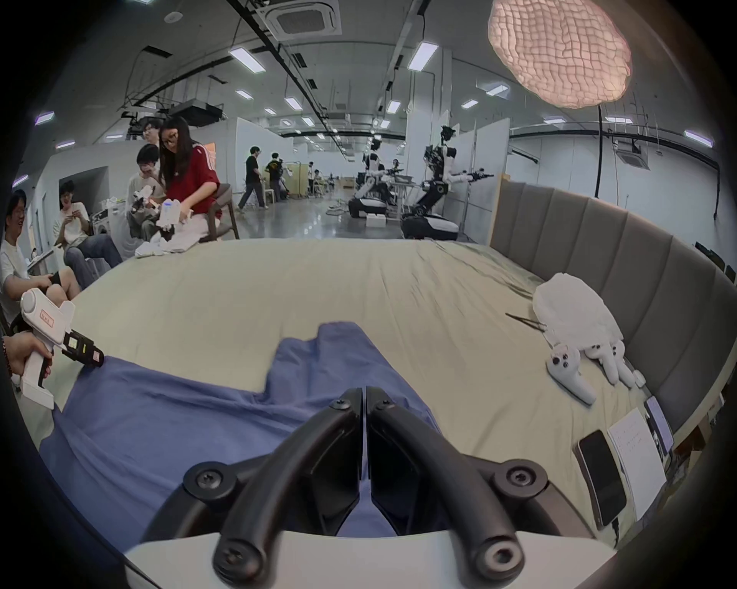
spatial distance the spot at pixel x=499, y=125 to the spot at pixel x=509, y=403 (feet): 10.0
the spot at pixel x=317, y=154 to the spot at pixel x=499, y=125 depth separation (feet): 13.9
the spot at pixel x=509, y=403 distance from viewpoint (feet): 0.8
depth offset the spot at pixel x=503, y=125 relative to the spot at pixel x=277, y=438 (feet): 5.0
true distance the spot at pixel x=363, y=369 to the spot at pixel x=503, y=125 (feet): 9.9
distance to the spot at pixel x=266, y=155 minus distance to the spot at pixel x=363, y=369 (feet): 17.4
